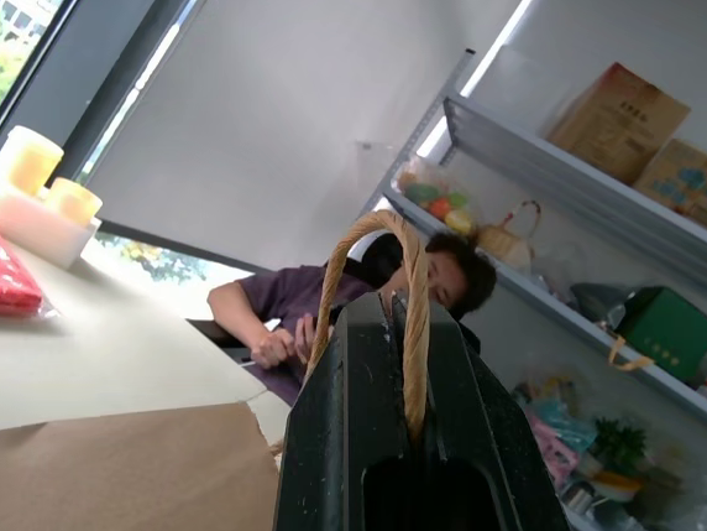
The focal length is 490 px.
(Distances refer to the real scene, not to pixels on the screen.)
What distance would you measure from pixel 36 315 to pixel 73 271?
0.570 ft

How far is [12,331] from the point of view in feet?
1.364

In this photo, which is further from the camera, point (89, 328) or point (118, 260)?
point (118, 260)

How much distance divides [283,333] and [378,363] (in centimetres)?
94.2

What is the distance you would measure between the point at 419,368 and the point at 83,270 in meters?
0.693

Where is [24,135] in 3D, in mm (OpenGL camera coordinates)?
(-400, 158, -578)

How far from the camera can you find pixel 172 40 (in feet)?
3.103

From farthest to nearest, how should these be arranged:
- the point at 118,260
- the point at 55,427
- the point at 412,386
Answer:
the point at 118,260 → the point at 55,427 → the point at 412,386

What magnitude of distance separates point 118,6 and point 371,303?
1063 millimetres

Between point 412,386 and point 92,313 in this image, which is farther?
point 92,313

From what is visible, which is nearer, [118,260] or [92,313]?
[92,313]

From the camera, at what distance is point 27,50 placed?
3.019 feet

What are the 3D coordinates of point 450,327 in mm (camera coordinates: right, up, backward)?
(15, -10, -77)

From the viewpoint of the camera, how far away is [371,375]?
6.4 centimetres

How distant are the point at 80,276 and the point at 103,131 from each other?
41.8 cm

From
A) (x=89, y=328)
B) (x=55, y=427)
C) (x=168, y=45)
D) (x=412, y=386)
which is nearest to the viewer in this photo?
(x=412, y=386)

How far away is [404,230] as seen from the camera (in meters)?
0.085

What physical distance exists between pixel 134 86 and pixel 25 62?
21.4 cm

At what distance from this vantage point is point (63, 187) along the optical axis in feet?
2.015

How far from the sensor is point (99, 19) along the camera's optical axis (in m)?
0.912

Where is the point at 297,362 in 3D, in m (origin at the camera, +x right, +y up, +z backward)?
(-0.115, -0.196, -0.987)

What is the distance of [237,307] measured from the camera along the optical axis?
3.642ft

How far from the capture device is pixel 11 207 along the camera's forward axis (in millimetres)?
562
